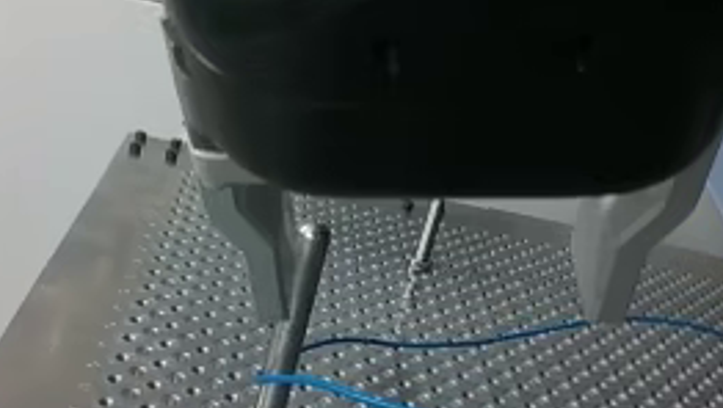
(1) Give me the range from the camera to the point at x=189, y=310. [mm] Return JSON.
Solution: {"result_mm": 511}
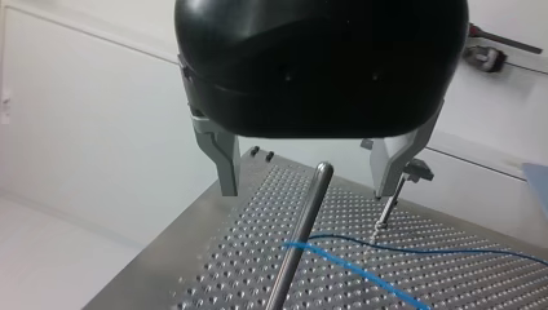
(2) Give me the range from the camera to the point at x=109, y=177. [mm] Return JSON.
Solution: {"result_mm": 1402}
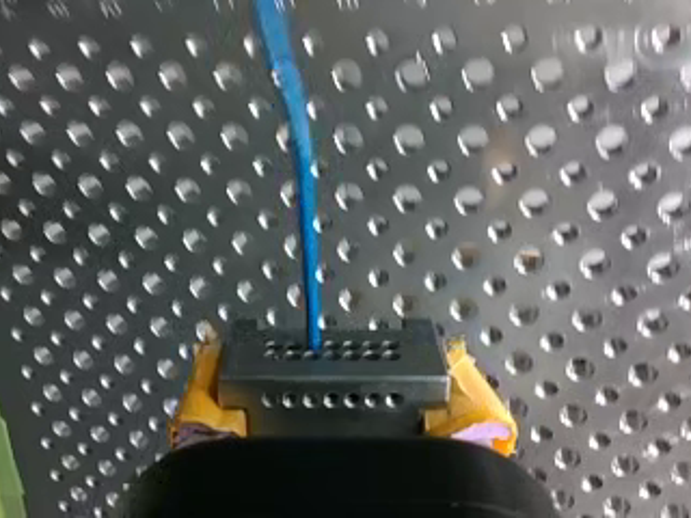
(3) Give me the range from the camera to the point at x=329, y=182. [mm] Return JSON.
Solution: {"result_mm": 222}
